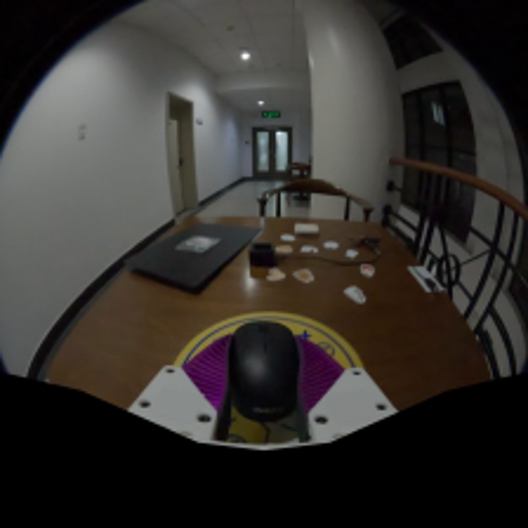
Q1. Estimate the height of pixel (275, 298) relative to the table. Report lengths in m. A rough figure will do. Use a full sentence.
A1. Pixel (275, 298) is 0.00 m above the table.

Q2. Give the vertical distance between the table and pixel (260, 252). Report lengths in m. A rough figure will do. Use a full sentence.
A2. Relative to the table, the height of pixel (260, 252) is 0.03 m.

